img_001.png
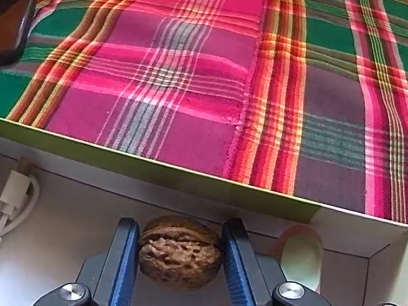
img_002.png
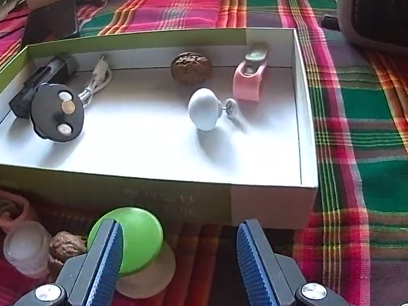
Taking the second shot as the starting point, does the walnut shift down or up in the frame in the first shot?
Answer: down
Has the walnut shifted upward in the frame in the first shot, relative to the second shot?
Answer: no
